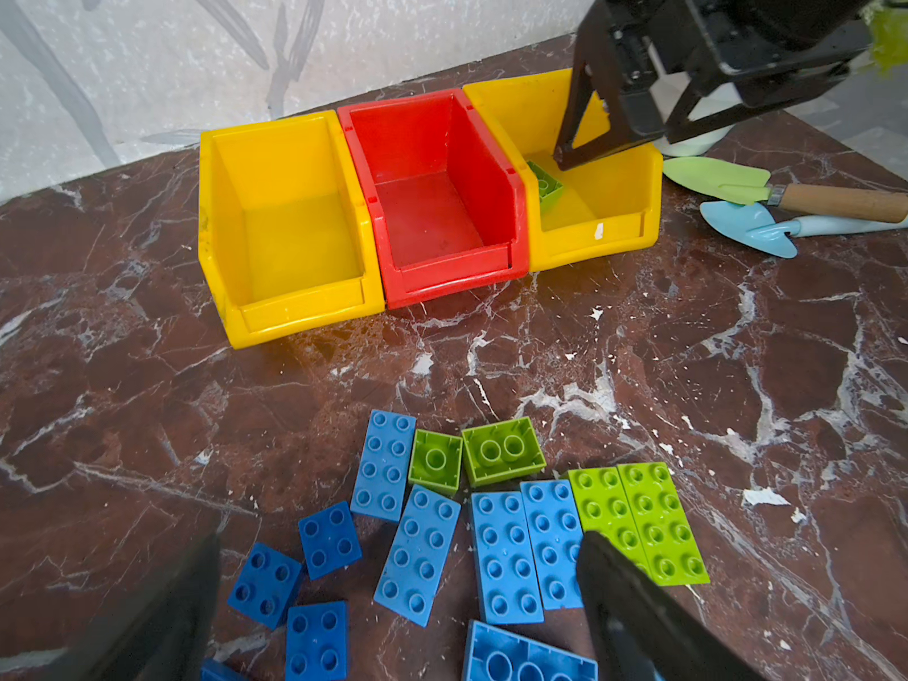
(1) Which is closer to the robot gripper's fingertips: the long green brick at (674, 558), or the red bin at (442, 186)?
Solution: long green brick
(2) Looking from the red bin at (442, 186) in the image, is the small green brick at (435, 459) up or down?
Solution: down
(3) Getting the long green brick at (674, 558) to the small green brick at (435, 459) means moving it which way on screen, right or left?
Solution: left
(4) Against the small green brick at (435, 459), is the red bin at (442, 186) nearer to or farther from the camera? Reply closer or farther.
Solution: farther
